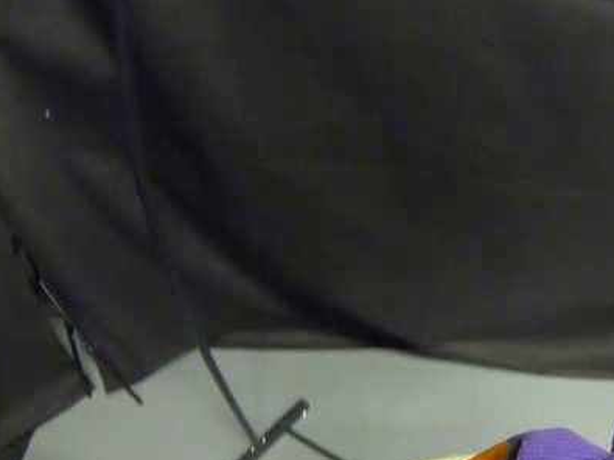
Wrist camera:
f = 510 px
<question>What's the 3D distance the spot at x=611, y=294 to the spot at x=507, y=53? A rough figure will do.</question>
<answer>55 centimetres.</answer>
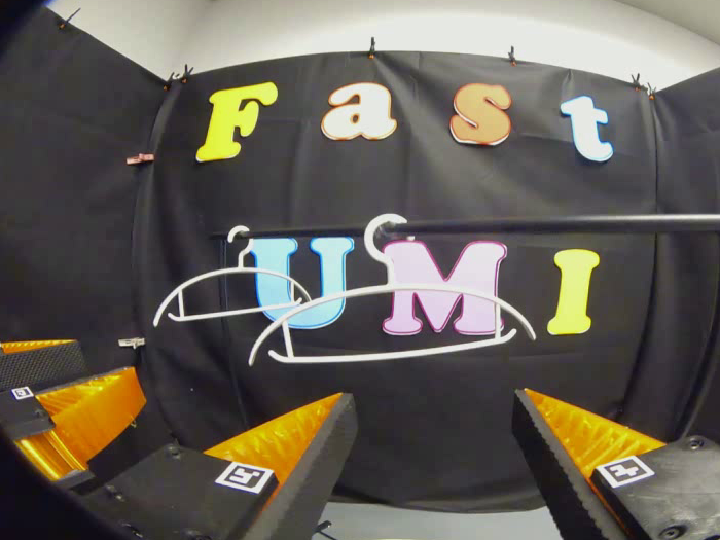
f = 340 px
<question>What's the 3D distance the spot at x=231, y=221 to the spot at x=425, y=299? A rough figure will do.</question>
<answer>64 centimetres.</answer>
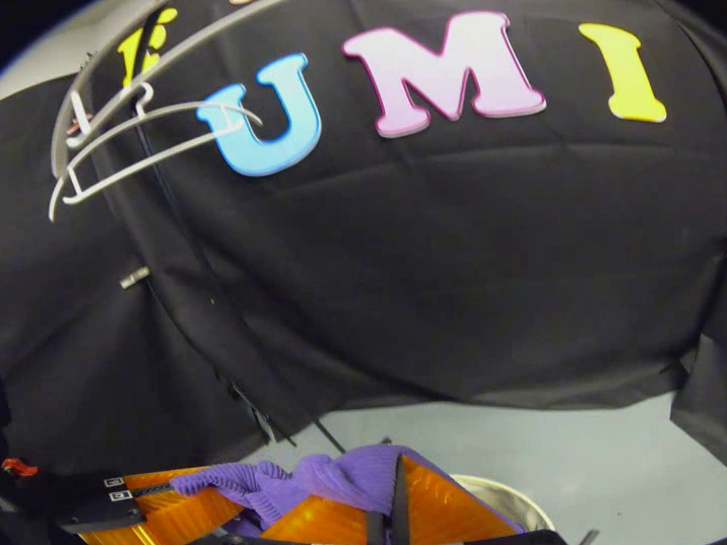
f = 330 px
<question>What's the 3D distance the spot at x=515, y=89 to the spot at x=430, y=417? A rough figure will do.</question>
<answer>117 centimetres.</answer>
